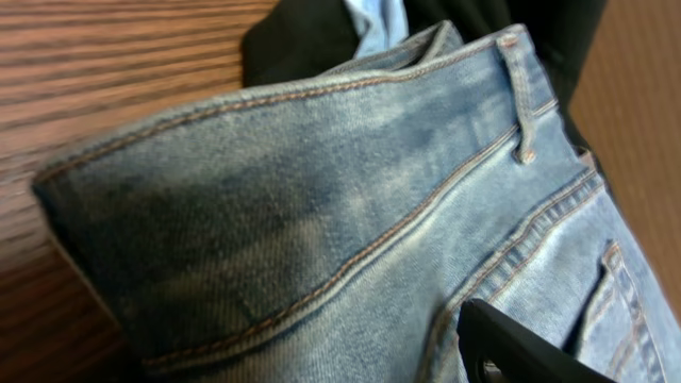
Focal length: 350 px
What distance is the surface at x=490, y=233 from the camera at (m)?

0.115 m

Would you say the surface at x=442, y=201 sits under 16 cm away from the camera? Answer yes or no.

yes

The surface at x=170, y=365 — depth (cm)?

6.9 cm

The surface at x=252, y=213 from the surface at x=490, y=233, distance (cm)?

8.0 cm

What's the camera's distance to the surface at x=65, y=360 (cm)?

8.1 cm

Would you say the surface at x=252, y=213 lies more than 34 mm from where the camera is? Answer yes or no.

yes

